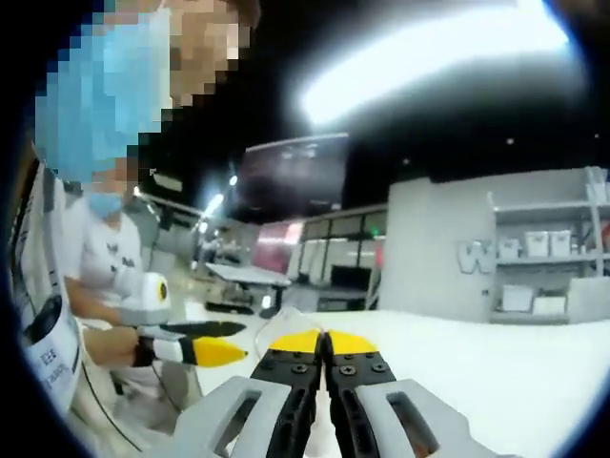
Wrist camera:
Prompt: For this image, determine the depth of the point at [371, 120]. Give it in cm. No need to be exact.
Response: It's about 222 cm away.

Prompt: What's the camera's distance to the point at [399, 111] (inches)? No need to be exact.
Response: I'd estimate 76 in.

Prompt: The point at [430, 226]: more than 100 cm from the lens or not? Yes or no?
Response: yes

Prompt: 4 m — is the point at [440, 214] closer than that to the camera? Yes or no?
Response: yes

